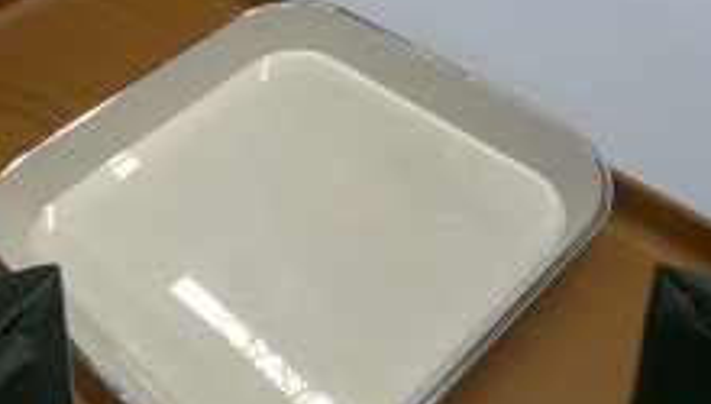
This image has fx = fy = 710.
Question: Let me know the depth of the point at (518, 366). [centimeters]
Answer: I'd estimate 19 centimeters.

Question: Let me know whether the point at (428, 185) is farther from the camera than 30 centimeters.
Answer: no

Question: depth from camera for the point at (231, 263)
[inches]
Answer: Roughly 8 inches from the viewpoint.

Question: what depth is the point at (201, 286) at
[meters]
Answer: Looks like 0.21 meters.

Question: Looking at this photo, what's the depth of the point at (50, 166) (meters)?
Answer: Close to 0.23 meters.

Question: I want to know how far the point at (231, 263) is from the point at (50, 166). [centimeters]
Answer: Roughly 7 centimeters in a straight line.

